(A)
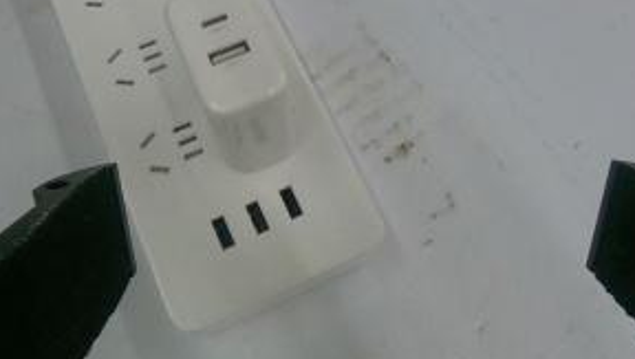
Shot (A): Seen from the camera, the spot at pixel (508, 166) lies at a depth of 22.2 cm.
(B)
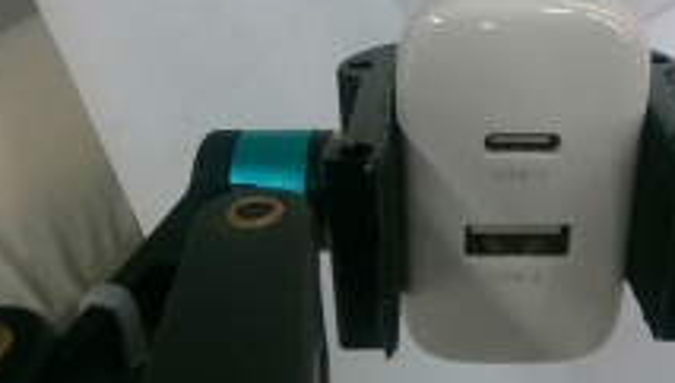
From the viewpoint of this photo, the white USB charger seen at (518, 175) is 8.8 cm away.
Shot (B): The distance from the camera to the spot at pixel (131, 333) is 7.3 cm.
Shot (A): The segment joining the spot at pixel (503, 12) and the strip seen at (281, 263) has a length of 17.7 cm.
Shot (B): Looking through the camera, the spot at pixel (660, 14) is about 18.2 cm away.
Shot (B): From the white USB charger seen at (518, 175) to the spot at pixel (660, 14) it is 12.6 cm.
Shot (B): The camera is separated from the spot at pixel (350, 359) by 18.6 cm.
